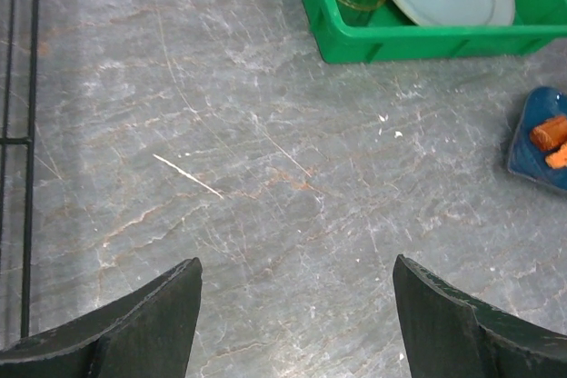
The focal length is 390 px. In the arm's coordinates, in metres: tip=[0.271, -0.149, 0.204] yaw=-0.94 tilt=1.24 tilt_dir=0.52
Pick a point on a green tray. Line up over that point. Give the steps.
Green tray: pixel (392, 40)
Where the gripper would land: (228, 317)
Error right in the image ≈ 0.141 m
Error up in the image ≈ 0.272 m
Image right, in the arm's axes = (cos(yaw), sin(yaw)) = (cos(-0.94), sin(-0.94)) = (0.590, -0.808)
Image up, in the arm's axes = (-sin(yaw), cos(yaw)) = (0.808, 0.590)
Move = error right × image right + error up × image up = 0.141 × (0.590, -0.808) + 0.272 × (0.808, 0.590) = (0.303, 0.047) m
New position = tip + move = (0.271, -0.149) + (0.303, 0.047) = (0.574, -0.102) m
Distance to move = √(0.303² + 0.047²) = 0.307 m
Already lined up (within 0.02 m)? 0.307 ≥ 0.02, so no
